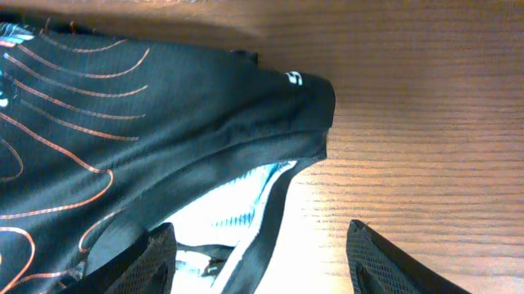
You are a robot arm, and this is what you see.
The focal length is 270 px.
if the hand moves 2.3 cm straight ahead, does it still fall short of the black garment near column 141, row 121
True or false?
true
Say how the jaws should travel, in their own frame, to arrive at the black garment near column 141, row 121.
5.7 cm left, 2.9 cm up, 4.9 cm forward
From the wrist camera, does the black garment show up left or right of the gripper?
left
